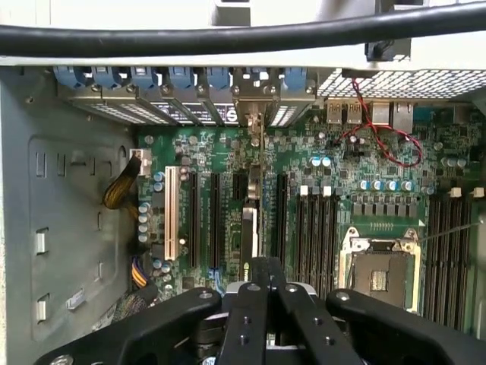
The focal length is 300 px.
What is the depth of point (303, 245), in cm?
28.0
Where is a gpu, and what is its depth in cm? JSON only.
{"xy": [253, 217], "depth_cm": 21.4}
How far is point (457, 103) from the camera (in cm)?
24.5
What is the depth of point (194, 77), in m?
0.163
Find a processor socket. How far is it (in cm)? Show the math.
Pixel: (380, 273)
Endpoints: (339, 266), (419, 271)
Size in pixels = √((419 − 339)² + (271 − 266)²) = 80 px
Physical size ≈ 7.7 cm
Depth = focal length × physical size / size in pixels = 300 × 7.7 / 80 = 28.9 cm
